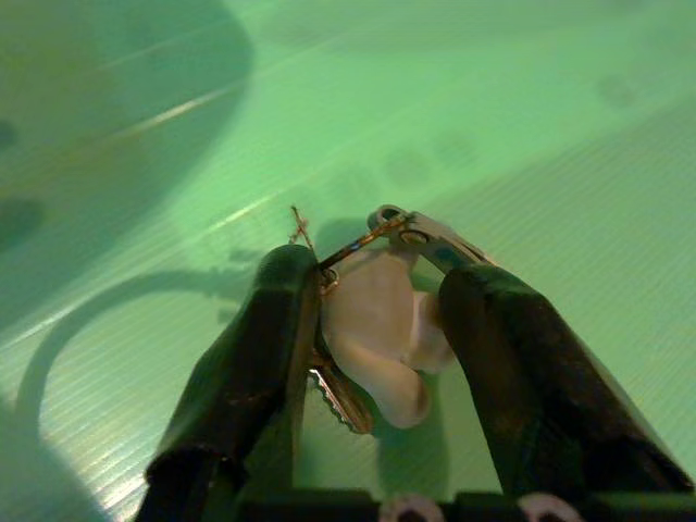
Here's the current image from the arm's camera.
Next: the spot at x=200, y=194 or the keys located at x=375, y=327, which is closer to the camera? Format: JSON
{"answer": "keys located at x=375, y=327"}
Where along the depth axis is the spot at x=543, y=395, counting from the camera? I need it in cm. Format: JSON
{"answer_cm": 6.2}
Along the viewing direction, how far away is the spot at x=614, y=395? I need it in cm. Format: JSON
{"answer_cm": 6.0}
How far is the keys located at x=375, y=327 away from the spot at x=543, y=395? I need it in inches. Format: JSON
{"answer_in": 1.8}
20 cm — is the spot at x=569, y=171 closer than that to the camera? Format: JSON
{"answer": true}
